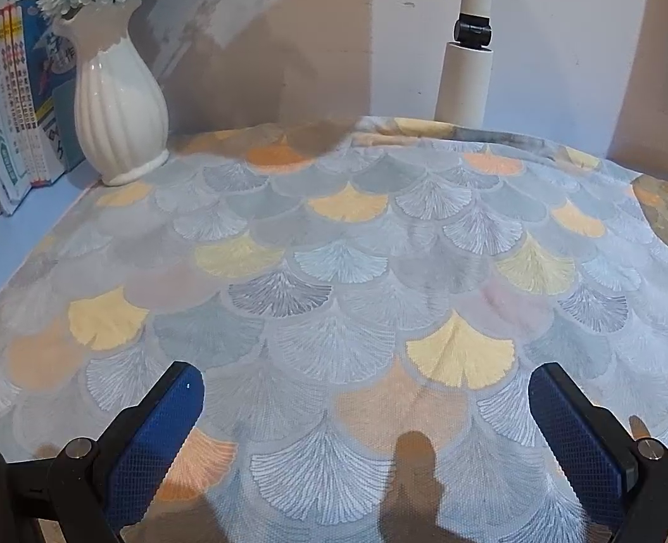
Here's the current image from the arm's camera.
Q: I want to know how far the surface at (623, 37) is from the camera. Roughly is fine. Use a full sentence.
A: The surface at (623, 37) is at a depth of 307mm.
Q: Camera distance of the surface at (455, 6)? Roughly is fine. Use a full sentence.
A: Relative to the camera, the surface at (455, 6) sits at a depth of 327mm.
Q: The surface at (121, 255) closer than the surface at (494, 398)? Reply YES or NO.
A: NO
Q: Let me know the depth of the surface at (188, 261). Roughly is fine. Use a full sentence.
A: Looking through the camera, the surface at (188, 261) is about 225mm away.
